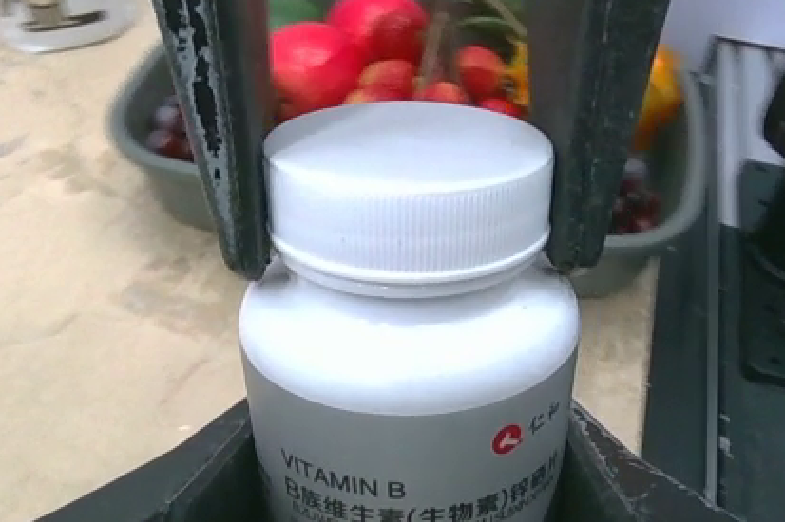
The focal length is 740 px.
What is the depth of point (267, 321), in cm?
9.7
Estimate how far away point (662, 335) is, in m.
0.431
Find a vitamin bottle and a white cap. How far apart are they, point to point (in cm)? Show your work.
Vitamin bottle: pixel (409, 329), depth ~ 9.1 cm
White cap: pixel (409, 192), depth ~ 8.3 cm
Difference in the image plane ~ 1.6 cm
Depth difference = 9.1 - 8.3 = 0.8 cm
Straight-line distance = sqrt(difference in the image plane**2 + depth difference**2) = sqrt(1.6**2 + 0.8**2) = 1.8 cm
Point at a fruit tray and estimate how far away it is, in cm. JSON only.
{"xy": [675, 162], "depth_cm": 46.1}
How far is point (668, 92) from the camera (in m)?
0.467
